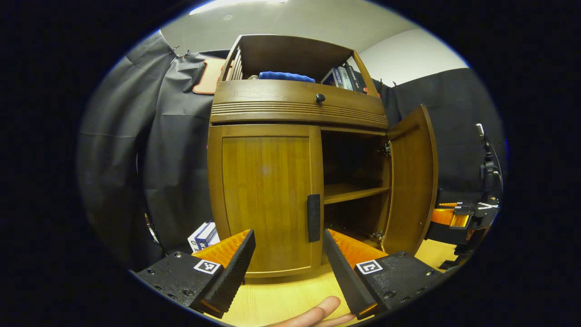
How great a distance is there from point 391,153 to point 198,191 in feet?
2.68

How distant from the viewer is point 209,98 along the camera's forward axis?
597 millimetres

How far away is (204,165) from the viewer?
618 millimetres

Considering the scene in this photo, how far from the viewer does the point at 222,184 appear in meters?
0.29

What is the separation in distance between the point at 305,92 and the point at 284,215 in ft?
1.19

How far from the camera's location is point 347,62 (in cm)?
53.3

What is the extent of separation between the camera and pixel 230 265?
73mm

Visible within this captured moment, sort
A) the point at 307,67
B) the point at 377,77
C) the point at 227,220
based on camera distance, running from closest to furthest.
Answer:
the point at 227,220 → the point at 307,67 → the point at 377,77

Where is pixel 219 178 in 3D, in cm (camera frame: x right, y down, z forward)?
(-15.5, 3.1, 29.3)

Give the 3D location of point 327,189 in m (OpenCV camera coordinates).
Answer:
(0.143, 0.097, 0.515)

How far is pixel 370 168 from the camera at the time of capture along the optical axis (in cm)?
51.8

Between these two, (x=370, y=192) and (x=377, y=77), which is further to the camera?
(x=377, y=77)

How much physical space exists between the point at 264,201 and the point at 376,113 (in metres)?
0.46

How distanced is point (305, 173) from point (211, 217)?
57.7 cm

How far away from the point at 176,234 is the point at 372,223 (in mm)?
881

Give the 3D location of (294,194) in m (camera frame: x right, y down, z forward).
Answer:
(0.012, 0.076, 0.333)

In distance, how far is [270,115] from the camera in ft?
1.05

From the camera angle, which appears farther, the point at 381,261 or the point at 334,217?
the point at 334,217

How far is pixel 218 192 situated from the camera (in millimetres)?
292

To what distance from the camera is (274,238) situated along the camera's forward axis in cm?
32.2

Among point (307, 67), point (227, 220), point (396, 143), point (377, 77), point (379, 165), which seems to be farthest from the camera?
point (377, 77)

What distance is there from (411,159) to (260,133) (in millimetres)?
431

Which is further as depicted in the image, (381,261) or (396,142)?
(396,142)
